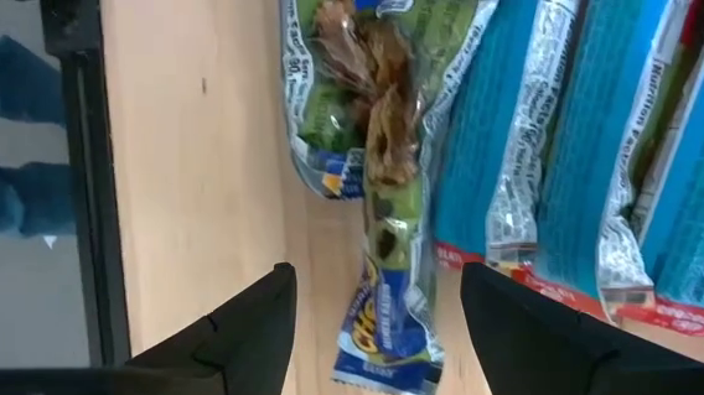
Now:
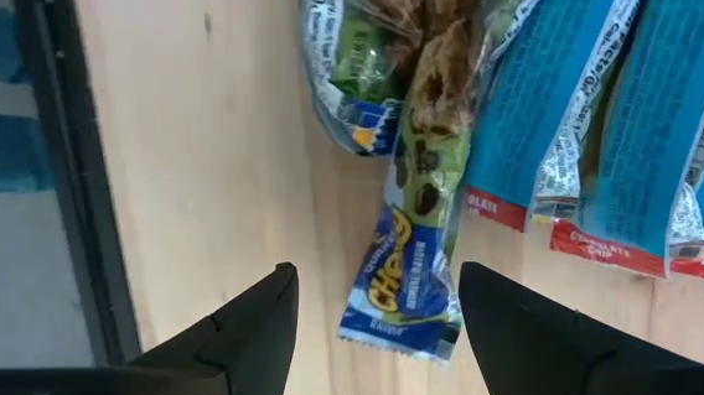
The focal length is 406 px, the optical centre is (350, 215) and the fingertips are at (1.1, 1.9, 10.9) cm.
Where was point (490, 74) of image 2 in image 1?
[441, 138]
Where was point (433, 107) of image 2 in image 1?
[382, 161]
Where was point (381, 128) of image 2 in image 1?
[346, 174]
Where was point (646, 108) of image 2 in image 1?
[571, 155]
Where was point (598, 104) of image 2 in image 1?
[546, 153]
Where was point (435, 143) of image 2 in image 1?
[386, 192]
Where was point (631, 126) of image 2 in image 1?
[561, 172]
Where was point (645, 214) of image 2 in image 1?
[576, 255]
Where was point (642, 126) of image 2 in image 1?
[568, 172]
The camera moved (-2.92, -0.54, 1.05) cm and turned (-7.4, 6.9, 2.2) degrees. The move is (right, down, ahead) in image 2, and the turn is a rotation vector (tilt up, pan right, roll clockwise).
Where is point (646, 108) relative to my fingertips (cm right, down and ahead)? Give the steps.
Match in image 1: (571, 155)
Lens distortion: small
Corrected for the turn = (571, 155) rotated by (7.4, -6.9, -2.2) degrees = (513, 98)
Disparity in x = 513 - 646 = -133 px
Pixels from centre = 513 - 350 = 163 px
Depth = (focal length · move right - pixels from centre · move ahead) / disparity = (406 · (-2.92) - 163 · 1.05) / (-133) = (-1185.52 - 171.15) / (-133) = -1356.67 / (-133) = 10.2 cm
Right of the camera = (x - centre x) · depth / focal length = (646 - 350) · 10.2 / 406 = 7.4 cm
Down from the camera = (y - centre y) · depth / focal length = (108 - 215) · 10.2 / 406 = -2.7 cm
From the fingertips = (right, down, depth) - fingertips = (7.4, -2.7, 10.2) - (1.1, 1.9, 10.9) = (6.3, -4.6, -0.7) cm
Between the fingers? no
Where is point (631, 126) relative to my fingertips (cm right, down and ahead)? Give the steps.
Match in image 1: (561, 172)
Lens distortion: small
Corrected for the turn = (561, 172) rotated by (7.4, -6.9, -2.2) degrees = (504, 115)
Disparity in x = 504 - 631 = -127 px
Pixels from centre = 504 - 350 = 154 px
Depth = (focal length · move right - pixels from centre · move ahead) / disparity = (406 · (-2.92) - 154 · 1.05) / (-127) = (-1185.52 - 161.7) / (-127) = -1347.22 / (-127) = 10.6 cm
Right of the camera = (x - centre x) · depth / focal length = (631 - 350) · 10.6 / 406 = 7.3 cm
Down from the camera = (y - centre y) · depth / focal length = (126 - 215) · 10.6 / 406 = -2.3 cm
From the fingertips = (right, down, depth) - fingertips = (7.3, -2.3, 10.6) - (1.1, 1.9, 10.9) = (6.2, -4.2, -0.3) cm
Between the fingers? no
